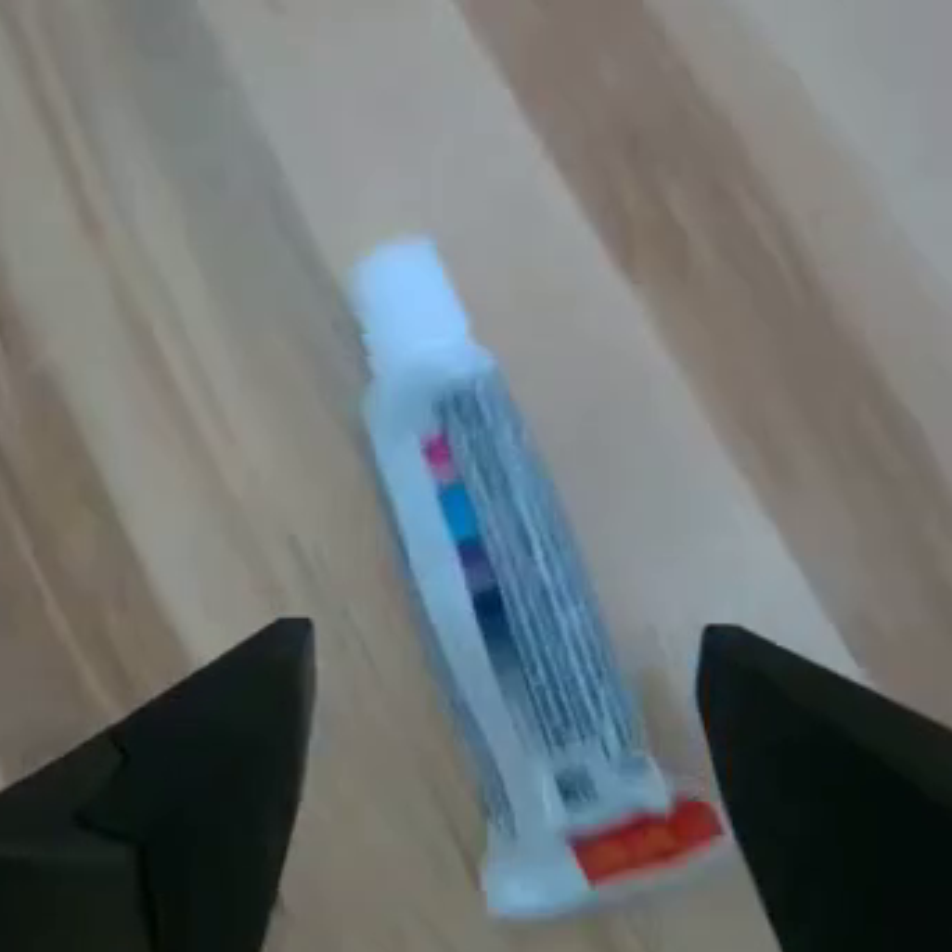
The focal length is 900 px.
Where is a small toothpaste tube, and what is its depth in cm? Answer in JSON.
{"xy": [602, 830], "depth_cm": 12.5}
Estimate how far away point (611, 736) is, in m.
0.123
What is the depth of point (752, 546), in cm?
14.1
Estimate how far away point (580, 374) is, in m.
0.153
